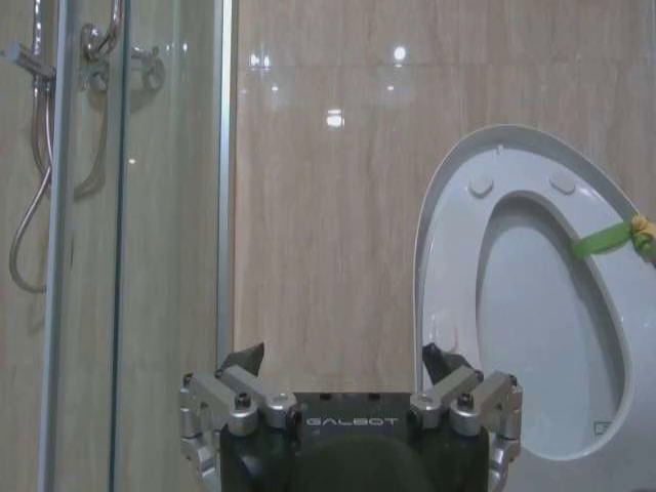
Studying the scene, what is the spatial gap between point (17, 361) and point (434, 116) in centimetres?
118.5

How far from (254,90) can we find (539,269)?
0.740 meters

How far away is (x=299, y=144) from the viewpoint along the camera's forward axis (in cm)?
88.4

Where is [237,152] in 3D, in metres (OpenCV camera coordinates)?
(-0.247, -0.202, 0.892)

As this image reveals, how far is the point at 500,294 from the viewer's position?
55.9cm

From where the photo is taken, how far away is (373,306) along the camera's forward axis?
0.851 meters

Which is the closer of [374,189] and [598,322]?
[598,322]

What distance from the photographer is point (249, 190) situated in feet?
2.906

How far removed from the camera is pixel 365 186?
34.19 inches

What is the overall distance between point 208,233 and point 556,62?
0.948m

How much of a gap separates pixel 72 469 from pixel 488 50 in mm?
1056

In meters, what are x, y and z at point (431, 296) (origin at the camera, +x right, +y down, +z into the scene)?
(0.154, 0.050, 0.508)

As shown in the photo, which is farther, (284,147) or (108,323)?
(284,147)

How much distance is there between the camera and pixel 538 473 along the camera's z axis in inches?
17.19

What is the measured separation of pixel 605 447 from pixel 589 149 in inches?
25.23

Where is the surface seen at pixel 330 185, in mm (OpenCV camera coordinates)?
(2, -133, 874)

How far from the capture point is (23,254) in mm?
881

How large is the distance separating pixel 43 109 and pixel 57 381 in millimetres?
766

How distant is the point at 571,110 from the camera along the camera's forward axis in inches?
33.55

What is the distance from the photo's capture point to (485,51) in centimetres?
87.0

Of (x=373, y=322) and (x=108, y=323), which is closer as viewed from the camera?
(x=108, y=323)
